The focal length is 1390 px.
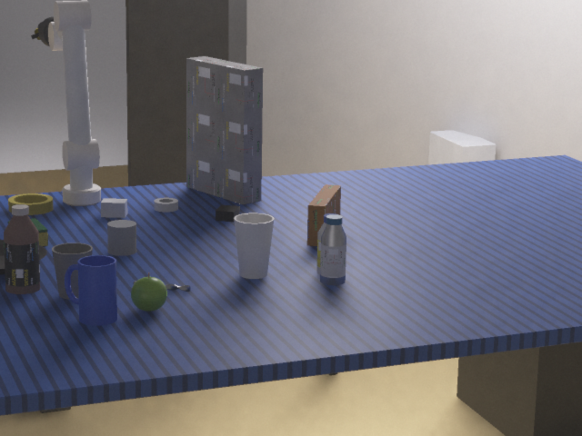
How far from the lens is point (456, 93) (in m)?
6.03

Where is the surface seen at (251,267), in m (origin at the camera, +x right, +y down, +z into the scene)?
(-0.075, 0.094, 2.643)

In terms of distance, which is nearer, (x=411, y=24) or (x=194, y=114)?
(x=194, y=114)

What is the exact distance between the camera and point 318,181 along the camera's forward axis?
3412 mm

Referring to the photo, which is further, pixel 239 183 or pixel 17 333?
pixel 239 183

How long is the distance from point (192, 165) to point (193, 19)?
1.41 meters

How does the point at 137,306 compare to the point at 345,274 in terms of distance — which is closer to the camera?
the point at 137,306

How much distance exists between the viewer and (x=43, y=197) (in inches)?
123.35

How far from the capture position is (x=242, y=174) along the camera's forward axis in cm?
316.3

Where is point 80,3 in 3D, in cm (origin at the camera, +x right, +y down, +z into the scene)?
(-47.2, -48.2, 310.5)

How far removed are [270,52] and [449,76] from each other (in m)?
1.38

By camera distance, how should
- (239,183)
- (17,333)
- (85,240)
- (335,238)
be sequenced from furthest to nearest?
(239,183), (85,240), (335,238), (17,333)

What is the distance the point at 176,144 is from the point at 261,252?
2103 mm

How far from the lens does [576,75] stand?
5449 mm

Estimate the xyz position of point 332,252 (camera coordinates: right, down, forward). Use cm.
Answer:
(7.8, 6.4, 260.3)

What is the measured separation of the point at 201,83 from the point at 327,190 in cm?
45.7

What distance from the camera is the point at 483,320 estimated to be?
2.45 meters

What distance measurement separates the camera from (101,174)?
7.34 metres

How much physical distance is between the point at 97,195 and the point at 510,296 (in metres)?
1.05

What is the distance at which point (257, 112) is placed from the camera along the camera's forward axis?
3149 millimetres

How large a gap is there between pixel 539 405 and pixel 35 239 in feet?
6.51

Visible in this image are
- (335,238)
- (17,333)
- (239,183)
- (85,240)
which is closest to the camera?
(17,333)

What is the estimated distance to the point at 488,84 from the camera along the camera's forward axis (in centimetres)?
586.0
